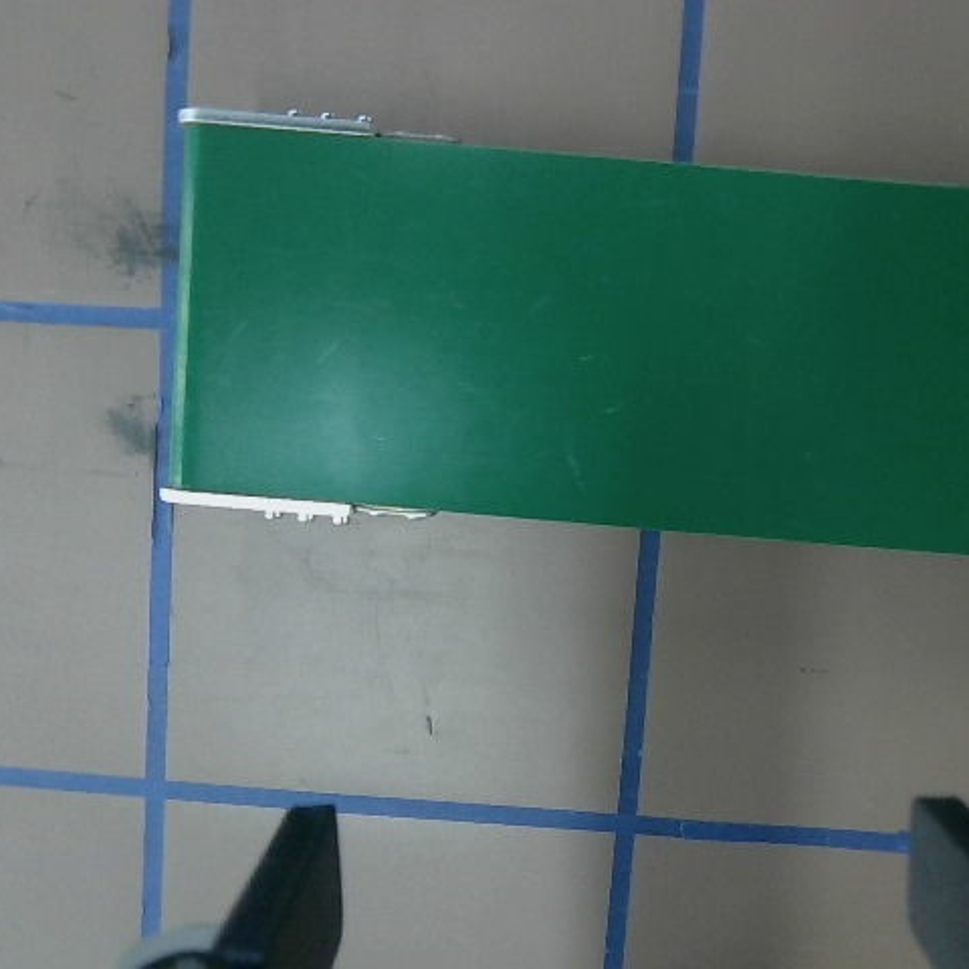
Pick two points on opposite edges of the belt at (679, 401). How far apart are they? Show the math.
Real span ~ 14.7 cm
Opposite edges: (669, 529), (699, 167)
Span in pixels = sqrt((699 - 669)**2 + (529 - 167)**2) = 363 px
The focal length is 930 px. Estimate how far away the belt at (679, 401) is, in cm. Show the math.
Depth = focal length * real span / span in pixels = 930 * 14.7 / 363 = 37.7 cm
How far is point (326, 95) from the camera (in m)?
0.443
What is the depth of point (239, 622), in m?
0.467
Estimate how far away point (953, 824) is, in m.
0.133
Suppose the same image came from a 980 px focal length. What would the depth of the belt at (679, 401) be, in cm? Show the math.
Depth = focal length * real span / span in pixels = 980 * 14.7 / 363 = 39.7 cm
